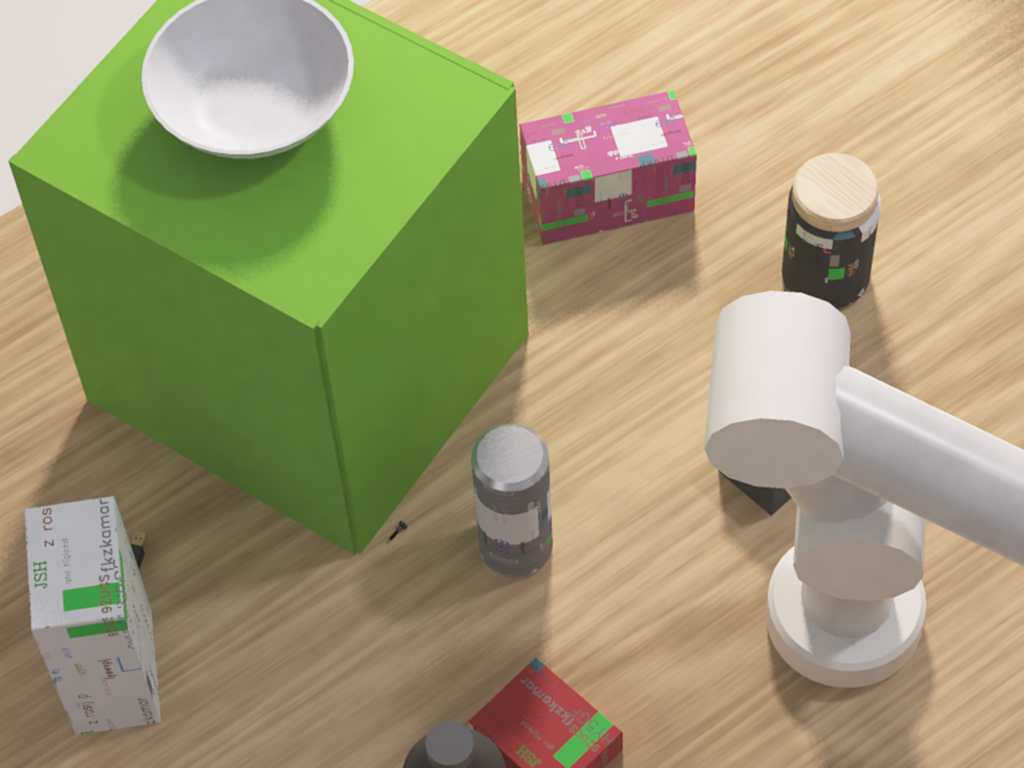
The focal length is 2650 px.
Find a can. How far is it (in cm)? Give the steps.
Position in the image: (512, 499)
Edge pixels: (475, 502), (550, 498)
Size in pixels = √((550 − 475)² + (502 − 498)²) = 75 px
Physical size ≈ 5.1 cm
Distance = focal length × physical size ÷ size in pixels = 2650 × 5.1 ÷ 75 = 180.2 cm
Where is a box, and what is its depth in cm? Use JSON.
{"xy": [92, 615], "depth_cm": 170.6}
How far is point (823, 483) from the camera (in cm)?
164.8
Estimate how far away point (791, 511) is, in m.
1.917
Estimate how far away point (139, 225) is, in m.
1.699
